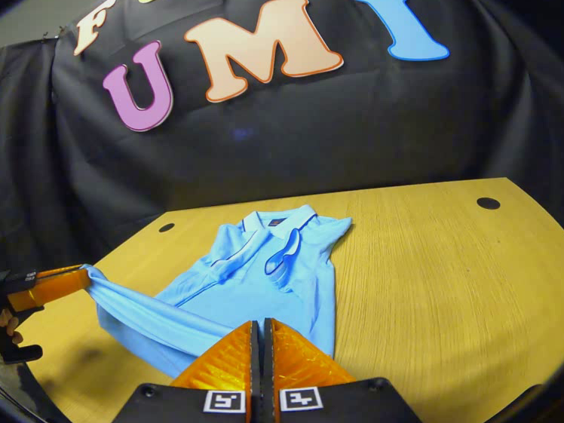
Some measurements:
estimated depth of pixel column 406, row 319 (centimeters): 21.9
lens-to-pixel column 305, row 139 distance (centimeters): 58.1
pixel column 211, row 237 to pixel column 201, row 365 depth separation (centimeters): 47.2
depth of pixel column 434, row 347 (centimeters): 17.0
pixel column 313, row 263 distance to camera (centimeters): 35.1
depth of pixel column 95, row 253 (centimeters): 81.9
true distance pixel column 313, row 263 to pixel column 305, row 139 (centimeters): 37.1
